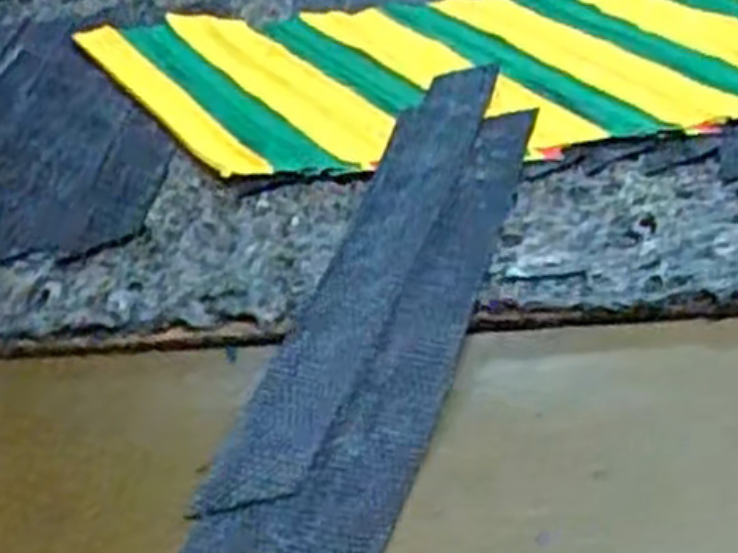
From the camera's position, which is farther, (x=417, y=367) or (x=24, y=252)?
(x=24, y=252)

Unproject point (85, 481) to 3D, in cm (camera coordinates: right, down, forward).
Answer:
(-7.6, 5.5, 32.4)

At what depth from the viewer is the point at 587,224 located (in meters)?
0.379

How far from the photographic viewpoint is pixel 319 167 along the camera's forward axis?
0.423 metres

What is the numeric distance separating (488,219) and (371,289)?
0.161 feet

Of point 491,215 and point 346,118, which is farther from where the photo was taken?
point 346,118

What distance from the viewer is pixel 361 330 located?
1.160ft

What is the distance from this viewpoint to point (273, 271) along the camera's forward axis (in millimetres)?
380

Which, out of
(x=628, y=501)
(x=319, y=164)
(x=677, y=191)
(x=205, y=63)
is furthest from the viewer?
(x=205, y=63)

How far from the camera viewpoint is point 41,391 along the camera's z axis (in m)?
0.354

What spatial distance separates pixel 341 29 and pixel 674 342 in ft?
0.849

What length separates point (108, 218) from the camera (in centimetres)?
41.9

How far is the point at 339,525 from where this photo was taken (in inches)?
11.72

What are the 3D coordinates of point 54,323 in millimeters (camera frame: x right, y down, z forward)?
(-99, 15, 376)

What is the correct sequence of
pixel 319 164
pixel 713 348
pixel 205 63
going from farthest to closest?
pixel 205 63, pixel 319 164, pixel 713 348

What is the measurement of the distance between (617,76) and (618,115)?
0.035 metres

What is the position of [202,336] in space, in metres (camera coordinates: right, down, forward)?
(-0.051, 0.018, 0.366)

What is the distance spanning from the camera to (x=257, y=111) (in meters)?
0.470

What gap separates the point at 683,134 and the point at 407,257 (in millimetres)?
116

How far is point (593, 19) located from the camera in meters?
0.501

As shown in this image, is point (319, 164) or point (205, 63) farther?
point (205, 63)

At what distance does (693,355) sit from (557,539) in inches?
3.11

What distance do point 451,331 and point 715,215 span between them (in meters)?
0.099
